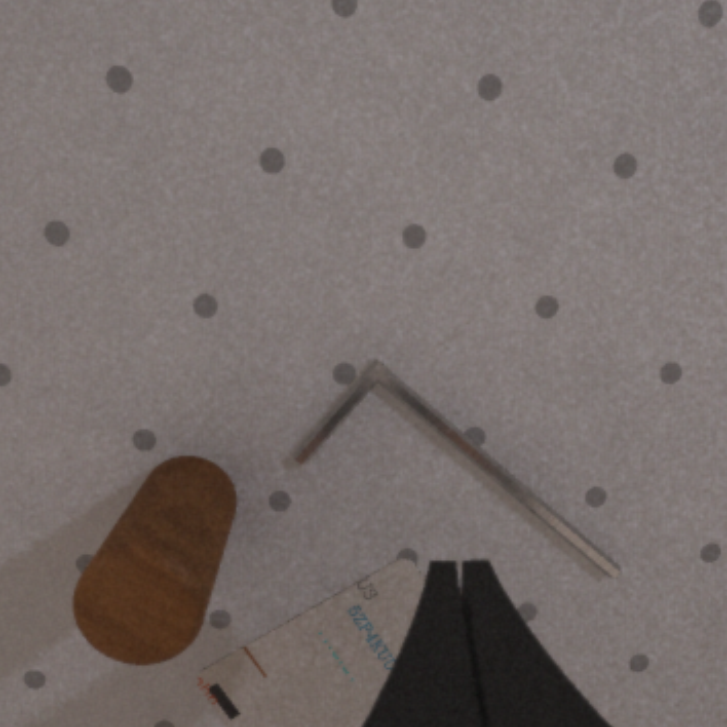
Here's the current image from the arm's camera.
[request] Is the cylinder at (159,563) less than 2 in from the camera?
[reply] no
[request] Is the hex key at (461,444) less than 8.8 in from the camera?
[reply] yes
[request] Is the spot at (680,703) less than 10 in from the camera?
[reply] yes
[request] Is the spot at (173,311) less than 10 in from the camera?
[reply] yes
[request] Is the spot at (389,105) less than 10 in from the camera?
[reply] yes
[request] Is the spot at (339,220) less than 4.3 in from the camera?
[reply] no
